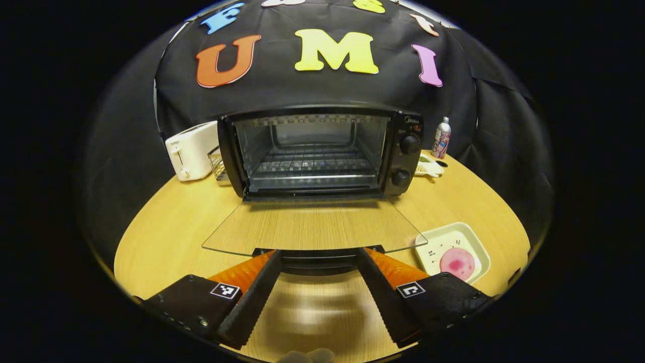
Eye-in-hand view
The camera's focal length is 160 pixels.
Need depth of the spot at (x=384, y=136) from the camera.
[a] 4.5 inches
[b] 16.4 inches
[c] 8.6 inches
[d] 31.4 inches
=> [c]
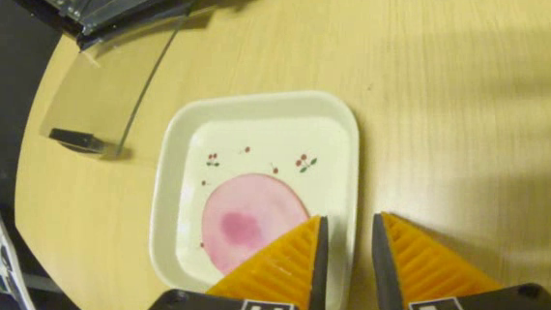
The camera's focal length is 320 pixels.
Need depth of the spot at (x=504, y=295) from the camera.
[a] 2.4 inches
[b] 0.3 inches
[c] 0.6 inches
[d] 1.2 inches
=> [a]
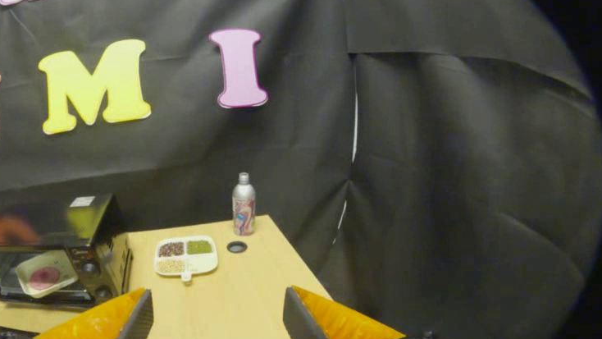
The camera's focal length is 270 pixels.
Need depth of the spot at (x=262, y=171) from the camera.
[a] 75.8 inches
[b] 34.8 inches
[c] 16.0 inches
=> [b]
